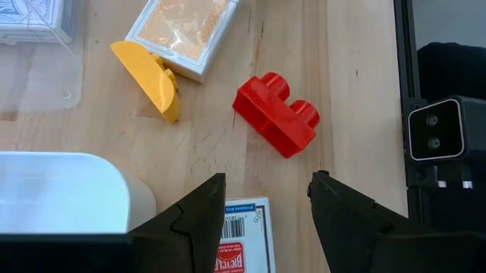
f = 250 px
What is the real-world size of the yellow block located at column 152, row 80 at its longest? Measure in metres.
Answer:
About 0.061 metres.
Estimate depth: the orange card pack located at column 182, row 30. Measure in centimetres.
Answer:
About 19.5 centimetres.
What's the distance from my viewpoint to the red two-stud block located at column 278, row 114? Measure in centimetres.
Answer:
About 17.6 centimetres.
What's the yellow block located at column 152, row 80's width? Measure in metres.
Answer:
About 0.022 metres.
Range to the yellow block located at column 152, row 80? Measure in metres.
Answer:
About 0.171 metres.
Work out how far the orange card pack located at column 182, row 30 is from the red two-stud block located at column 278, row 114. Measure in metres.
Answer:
About 0.103 metres.
